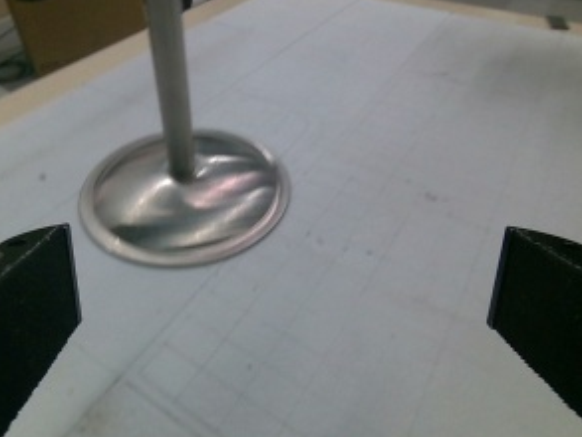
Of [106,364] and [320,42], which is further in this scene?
[320,42]

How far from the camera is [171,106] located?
0.824 ft

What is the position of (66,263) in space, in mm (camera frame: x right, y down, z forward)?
(-48, 9, 86)

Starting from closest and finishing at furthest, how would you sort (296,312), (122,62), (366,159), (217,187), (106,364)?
(106,364) < (296,312) < (217,187) < (366,159) < (122,62)

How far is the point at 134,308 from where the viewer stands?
229 millimetres

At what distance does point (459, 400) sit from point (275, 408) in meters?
0.086

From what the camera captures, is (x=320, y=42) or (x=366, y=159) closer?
(x=366, y=159)

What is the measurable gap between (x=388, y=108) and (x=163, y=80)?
0.224m

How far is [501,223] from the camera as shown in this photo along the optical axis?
29.8cm

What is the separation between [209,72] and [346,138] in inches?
6.71

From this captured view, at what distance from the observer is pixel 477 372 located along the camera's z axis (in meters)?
0.220

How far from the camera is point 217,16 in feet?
1.799

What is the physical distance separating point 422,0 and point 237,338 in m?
0.606

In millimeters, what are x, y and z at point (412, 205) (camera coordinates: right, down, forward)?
(81, -9, 306)

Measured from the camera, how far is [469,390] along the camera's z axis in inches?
8.40

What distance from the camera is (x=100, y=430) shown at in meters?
0.183

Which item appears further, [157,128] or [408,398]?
[157,128]

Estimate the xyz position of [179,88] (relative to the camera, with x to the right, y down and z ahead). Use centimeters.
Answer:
(-6.5, -7.6, 24.5)

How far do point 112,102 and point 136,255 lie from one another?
0.201 m

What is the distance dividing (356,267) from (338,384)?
0.075 metres

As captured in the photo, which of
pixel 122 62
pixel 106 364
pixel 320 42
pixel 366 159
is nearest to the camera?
pixel 106 364

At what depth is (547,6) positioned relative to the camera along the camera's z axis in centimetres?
231.2

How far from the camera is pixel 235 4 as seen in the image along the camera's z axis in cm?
61.0
